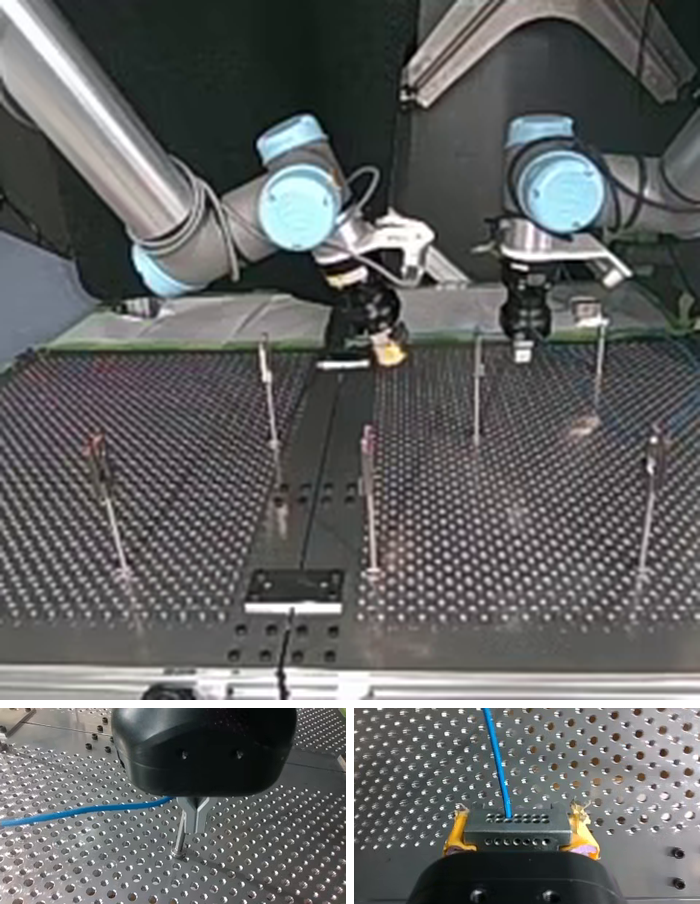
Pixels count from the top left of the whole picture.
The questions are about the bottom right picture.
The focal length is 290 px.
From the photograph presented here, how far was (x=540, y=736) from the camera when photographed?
0.957ft

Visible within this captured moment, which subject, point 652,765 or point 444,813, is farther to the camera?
point 444,813

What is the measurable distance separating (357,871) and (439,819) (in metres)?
0.144

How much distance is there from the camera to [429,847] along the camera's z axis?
33.8 centimetres

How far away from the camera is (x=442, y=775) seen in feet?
1.051

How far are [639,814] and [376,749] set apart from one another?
0.299m

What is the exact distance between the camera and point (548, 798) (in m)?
0.300

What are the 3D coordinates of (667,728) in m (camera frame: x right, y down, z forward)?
(0.126, -0.069, 0.263)

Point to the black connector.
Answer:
(515, 832)

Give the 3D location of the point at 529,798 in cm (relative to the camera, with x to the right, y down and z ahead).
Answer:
(0.3, -0.8, 30.6)

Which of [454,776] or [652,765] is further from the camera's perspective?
[454,776]

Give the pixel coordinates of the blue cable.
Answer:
(496,748)

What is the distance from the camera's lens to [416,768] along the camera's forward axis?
0.327 m

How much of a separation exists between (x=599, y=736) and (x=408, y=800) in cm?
22.5

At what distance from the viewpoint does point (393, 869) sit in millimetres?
355

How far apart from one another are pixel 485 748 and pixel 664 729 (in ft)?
0.569

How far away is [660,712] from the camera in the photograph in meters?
0.263

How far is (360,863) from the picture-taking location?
14.36 inches

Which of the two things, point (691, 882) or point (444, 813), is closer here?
point (691, 882)
